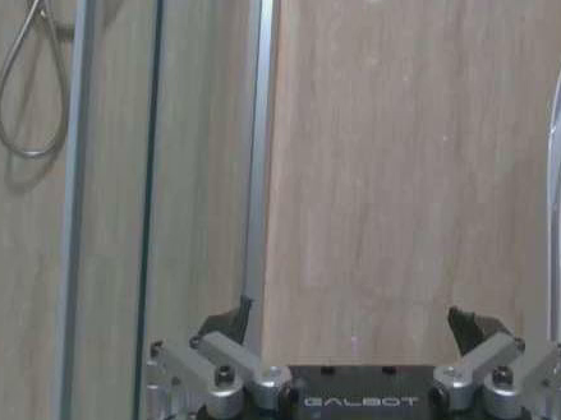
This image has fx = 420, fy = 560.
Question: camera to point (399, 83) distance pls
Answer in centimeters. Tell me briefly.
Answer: The estimated depth of point (399, 83) from the camera is 77.2cm.

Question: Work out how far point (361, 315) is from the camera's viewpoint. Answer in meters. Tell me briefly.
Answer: The z-distance from the camera to point (361, 315) is 0.770m.

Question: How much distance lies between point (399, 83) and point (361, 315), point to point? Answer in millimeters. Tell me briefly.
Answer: distance from point (399, 83) to point (361, 315) is roughly 340mm

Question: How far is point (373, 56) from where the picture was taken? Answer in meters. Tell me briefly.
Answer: From the lens, point (373, 56) is about 0.782m away.

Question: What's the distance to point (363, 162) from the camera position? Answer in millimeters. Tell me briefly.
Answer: In camera coordinates, point (363, 162) has a depth of 782mm.

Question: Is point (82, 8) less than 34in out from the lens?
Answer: Yes.

